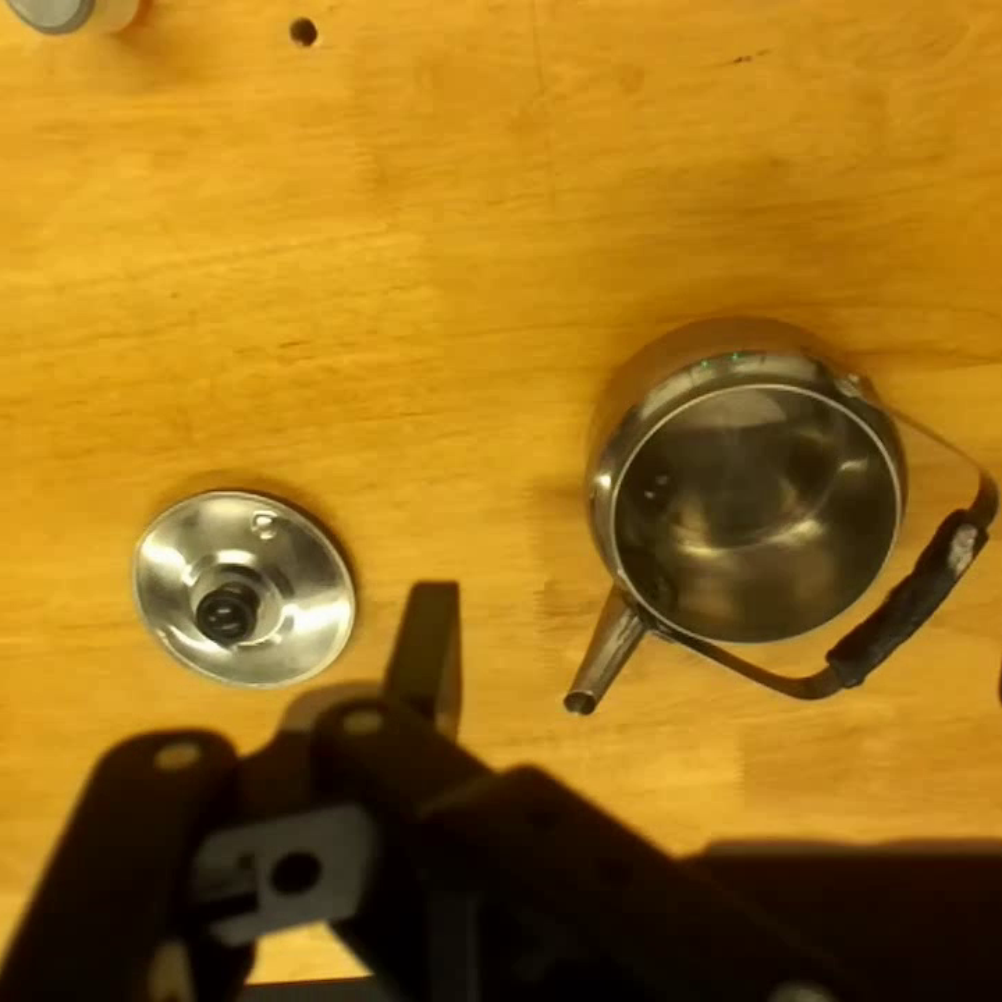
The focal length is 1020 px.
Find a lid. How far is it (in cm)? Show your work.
Location: (242, 575)
Edge pixels: (135, 590), (354, 590)
Span in the image = 354 - 135 = 219 px
Actual span: about 9.2 cm
Distance = focal length * actual span / span in the image = 1020 * 9.2 / 219 = 42.8 cm
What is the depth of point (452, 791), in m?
0.095
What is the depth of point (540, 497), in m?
0.418
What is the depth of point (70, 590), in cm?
44.8
